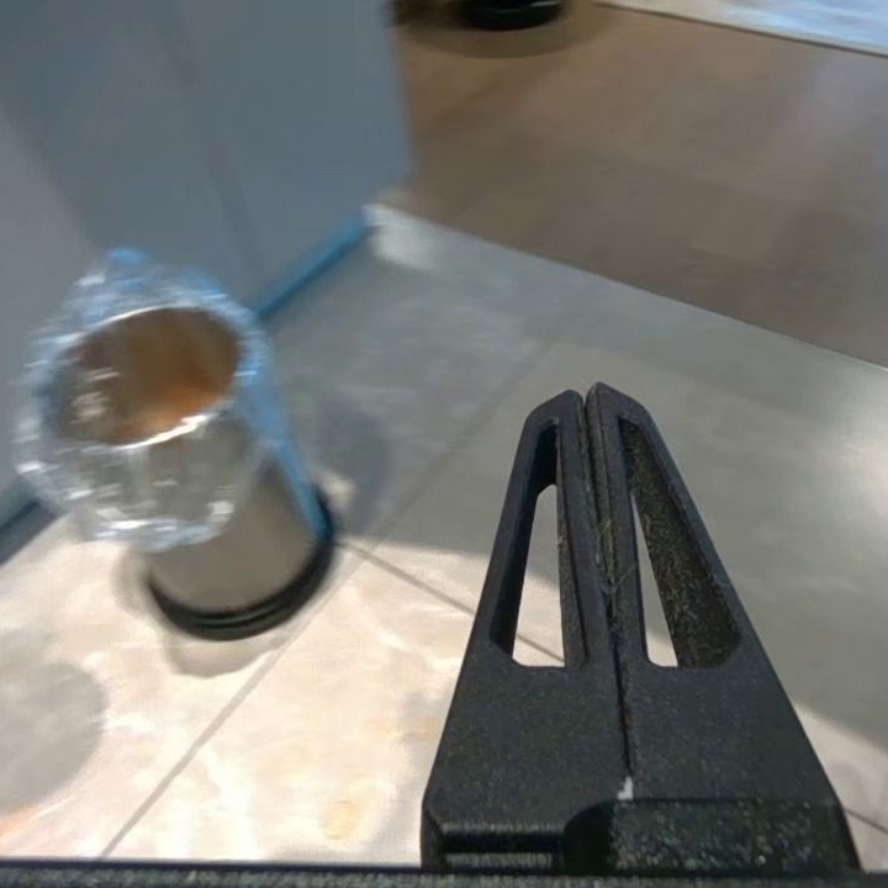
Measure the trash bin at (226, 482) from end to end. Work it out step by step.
Real size ≈ 37.1 cm
Opposite edges: (53, 318), (322, 574)
Size in the image = √((322 - 53)² + (574 - 318)²) = 371 px
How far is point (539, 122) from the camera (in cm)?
153.4
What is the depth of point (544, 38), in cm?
176.7
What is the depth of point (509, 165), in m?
1.44
